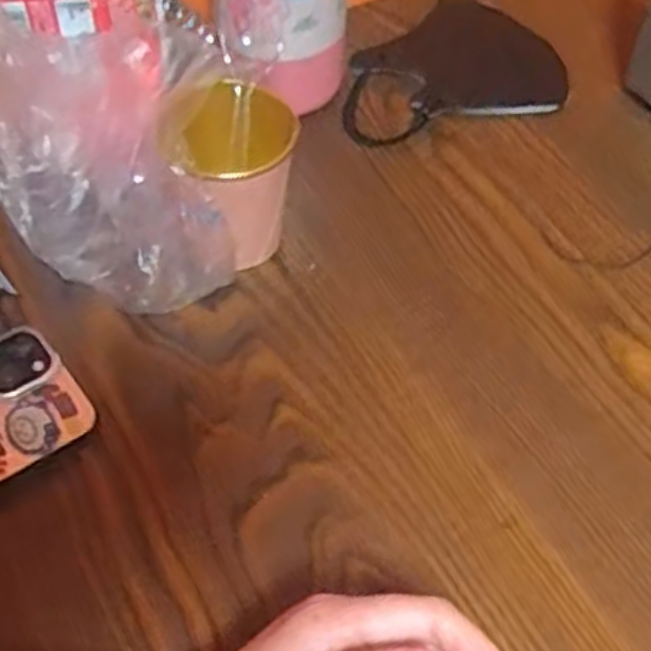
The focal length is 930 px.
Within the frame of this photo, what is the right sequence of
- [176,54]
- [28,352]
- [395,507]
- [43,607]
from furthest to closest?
[176,54], [28,352], [395,507], [43,607]

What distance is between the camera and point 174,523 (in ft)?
1.321

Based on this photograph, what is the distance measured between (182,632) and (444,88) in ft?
1.244

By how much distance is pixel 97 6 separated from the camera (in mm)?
494

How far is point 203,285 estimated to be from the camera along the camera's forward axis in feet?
1.541

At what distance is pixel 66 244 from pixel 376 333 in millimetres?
167

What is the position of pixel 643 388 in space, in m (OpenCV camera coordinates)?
(0.150, 0.030, 0.445)

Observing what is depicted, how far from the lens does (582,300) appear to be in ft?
1.593

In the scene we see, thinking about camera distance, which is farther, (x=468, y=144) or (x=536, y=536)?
(x=468, y=144)

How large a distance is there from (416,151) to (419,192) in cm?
3.5

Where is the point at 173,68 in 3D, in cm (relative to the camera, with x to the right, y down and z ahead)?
(-8.0, -13.5, 49.4)

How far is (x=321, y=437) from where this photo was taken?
16.95 inches

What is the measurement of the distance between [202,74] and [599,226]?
22.8cm

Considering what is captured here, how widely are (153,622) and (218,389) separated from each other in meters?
0.116

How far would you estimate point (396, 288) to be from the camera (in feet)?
1.611

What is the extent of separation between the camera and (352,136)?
560 mm

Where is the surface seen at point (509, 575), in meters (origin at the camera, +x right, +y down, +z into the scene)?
(0.077, 0.105, 0.390)

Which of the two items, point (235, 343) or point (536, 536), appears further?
point (235, 343)

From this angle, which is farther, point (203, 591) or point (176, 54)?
point (176, 54)

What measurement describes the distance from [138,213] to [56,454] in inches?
5.67

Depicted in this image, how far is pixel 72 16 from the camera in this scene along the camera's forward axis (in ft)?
1.610

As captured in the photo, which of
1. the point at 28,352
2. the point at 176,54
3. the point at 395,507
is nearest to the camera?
the point at 395,507

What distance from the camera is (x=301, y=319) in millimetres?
479
